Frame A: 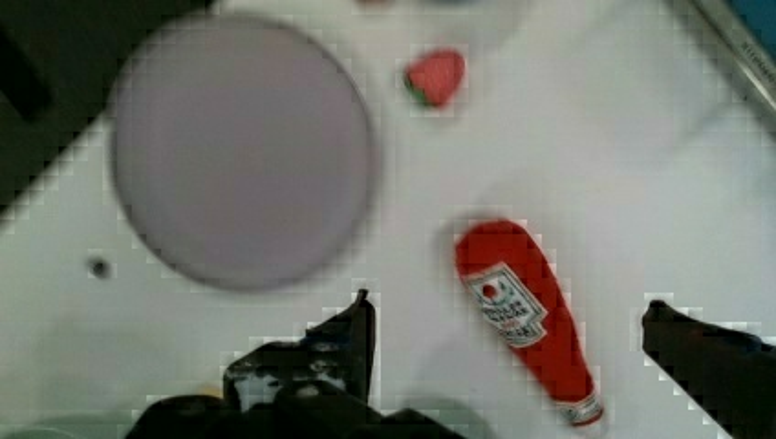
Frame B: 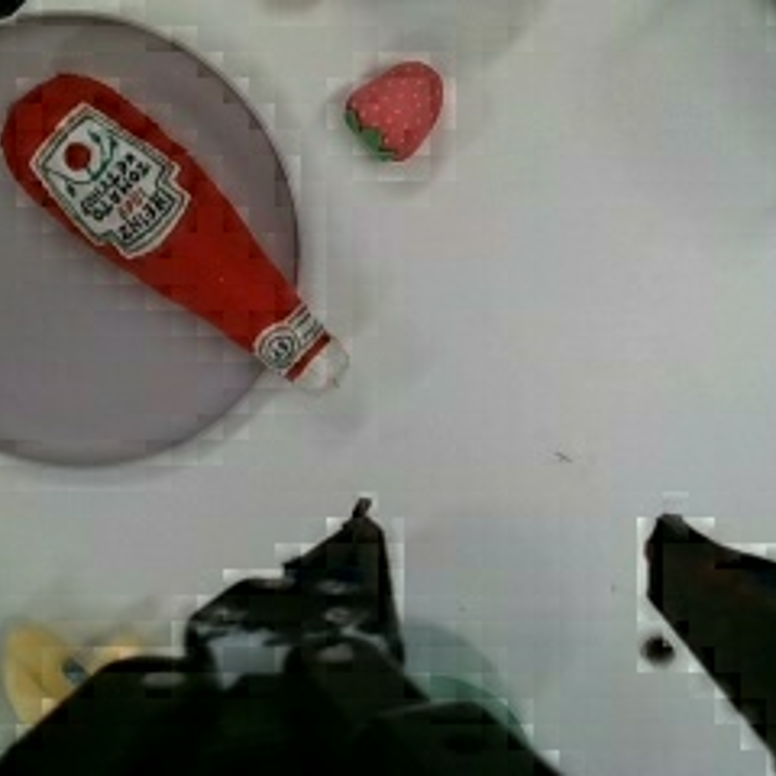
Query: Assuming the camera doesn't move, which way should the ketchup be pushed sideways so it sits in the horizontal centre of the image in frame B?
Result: Right
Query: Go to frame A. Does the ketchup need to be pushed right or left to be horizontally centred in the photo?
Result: Left
